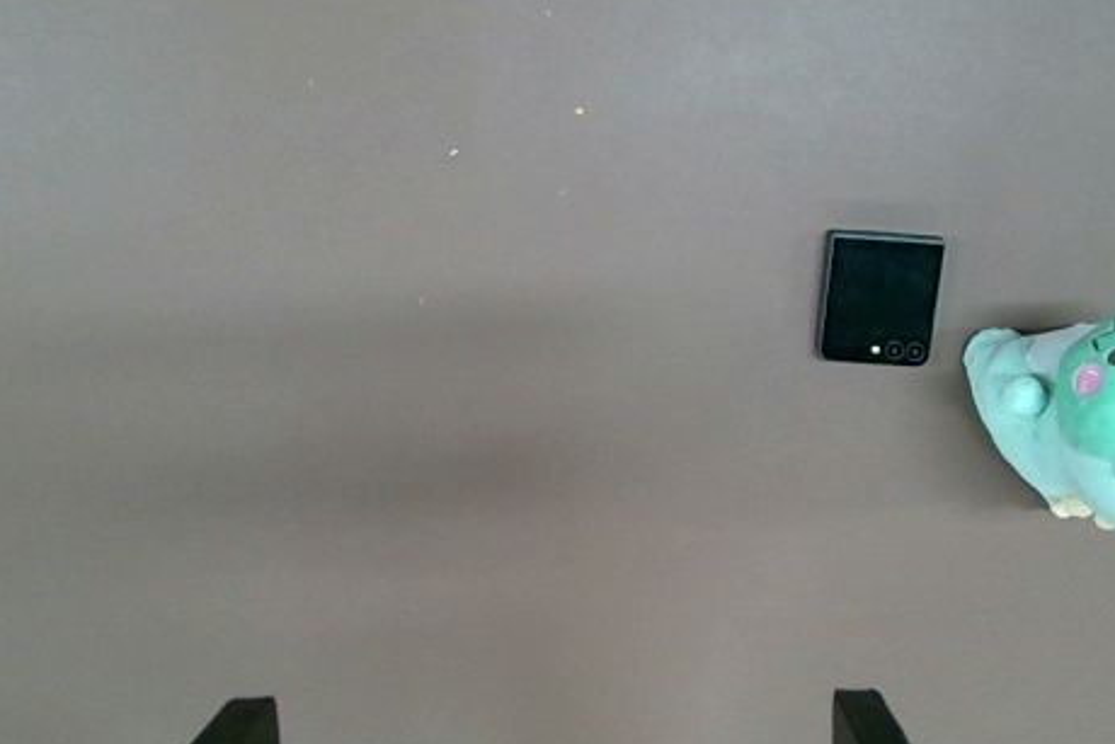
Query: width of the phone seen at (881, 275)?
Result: 7.2 cm
